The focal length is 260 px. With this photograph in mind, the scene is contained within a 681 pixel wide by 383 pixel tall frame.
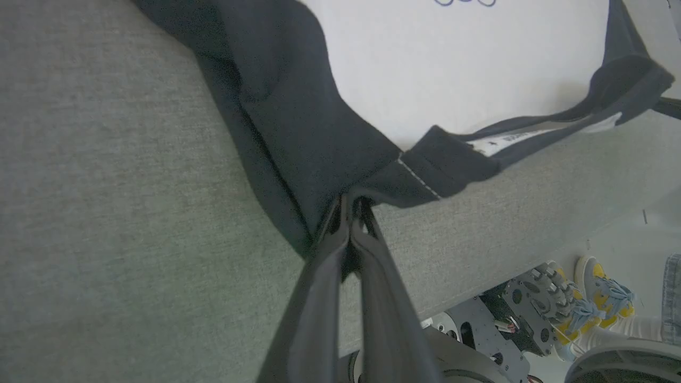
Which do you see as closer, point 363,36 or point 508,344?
point 363,36

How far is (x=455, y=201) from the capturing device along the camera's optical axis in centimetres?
17.3

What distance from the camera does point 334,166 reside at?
0.135 m

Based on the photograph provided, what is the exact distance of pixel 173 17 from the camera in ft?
0.358

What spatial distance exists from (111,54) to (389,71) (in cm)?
13.1

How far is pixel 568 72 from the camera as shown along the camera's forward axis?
206 millimetres

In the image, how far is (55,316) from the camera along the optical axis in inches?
3.89

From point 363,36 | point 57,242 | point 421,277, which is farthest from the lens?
point 421,277

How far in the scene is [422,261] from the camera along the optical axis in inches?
6.52

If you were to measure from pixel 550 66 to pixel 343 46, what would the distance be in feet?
0.571

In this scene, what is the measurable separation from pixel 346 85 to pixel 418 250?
0.108m

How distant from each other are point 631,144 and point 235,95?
376 mm

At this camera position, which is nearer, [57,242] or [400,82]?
[57,242]

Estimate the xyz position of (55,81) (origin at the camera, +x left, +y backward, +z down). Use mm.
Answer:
(113, -98, -40)

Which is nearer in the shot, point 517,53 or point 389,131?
point 389,131

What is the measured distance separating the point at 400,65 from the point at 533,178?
14.4cm

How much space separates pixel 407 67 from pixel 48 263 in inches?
7.62

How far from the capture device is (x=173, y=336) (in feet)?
0.375

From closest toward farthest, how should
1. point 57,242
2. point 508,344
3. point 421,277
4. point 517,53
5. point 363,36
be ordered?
point 57,242 < point 363,36 < point 421,277 < point 517,53 < point 508,344

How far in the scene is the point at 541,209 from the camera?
20.7 centimetres

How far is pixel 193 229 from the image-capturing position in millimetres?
116

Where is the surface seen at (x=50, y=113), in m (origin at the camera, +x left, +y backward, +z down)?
(0.114, -0.098, -0.027)

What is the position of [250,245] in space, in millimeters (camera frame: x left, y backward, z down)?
(42, -125, 31)
